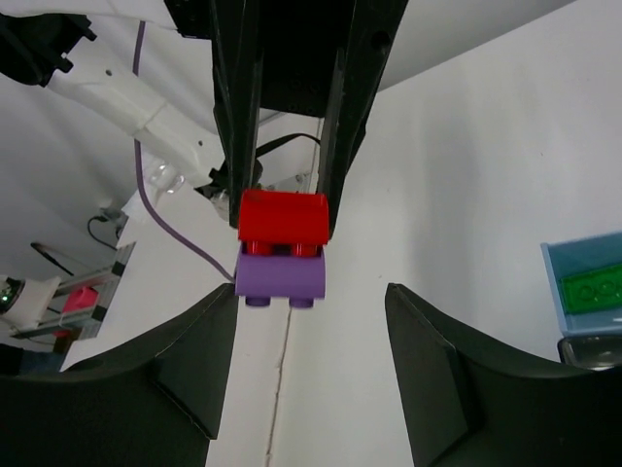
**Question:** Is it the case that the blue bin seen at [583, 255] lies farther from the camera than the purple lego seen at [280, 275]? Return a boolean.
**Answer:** true

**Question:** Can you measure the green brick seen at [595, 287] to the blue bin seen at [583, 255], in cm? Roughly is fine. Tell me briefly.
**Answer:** approx 3cm

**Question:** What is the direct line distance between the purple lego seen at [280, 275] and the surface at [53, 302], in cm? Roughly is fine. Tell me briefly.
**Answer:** Around 110cm, point to point.

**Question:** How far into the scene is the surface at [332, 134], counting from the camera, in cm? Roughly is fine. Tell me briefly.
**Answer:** 16cm.

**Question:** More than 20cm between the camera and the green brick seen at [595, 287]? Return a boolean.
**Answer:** true

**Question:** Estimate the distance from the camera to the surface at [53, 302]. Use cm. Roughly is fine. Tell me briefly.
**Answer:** About 99cm from the camera.

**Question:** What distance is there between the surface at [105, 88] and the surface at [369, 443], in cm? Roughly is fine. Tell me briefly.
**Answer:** Just about 46cm.

